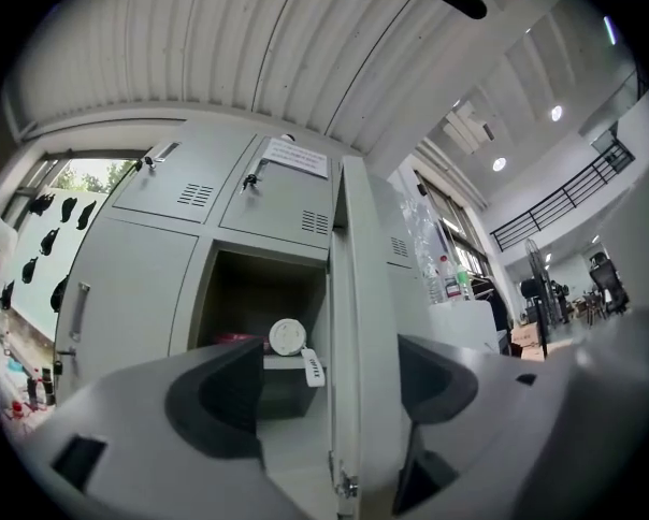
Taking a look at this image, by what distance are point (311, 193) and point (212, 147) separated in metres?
0.332

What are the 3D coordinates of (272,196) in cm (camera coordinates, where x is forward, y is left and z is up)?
(37.7, 12.9, 15.8)

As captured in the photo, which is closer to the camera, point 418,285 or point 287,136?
point 418,285

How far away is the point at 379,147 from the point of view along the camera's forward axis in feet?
4.402

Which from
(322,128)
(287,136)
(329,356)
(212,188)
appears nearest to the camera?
(329,356)

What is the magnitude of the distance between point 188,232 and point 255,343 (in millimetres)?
303

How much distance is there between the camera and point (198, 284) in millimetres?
235

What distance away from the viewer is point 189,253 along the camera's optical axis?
0.814 ft

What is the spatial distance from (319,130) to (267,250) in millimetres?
1585

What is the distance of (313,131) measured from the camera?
1.313 meters

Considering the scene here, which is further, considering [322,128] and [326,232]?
[322,128]

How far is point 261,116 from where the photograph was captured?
111.7 centimetres

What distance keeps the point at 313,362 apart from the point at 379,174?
1.705 m

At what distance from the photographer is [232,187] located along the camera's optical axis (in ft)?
1.120

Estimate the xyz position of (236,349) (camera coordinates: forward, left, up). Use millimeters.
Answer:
(67, 42, -43)

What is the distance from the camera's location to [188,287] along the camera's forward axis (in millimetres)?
226

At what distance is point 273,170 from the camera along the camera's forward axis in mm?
417

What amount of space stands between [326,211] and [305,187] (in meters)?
0.094

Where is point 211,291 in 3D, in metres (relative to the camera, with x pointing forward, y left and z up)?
(0.305, 0.242, -0.067)

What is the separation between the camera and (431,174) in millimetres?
3619

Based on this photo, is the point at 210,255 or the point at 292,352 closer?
the point at 210,255

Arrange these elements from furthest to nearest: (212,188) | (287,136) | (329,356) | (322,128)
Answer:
(322,128) > (287,136) > (212,188) > (329,356)

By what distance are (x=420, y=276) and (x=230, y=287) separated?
2.234 ft
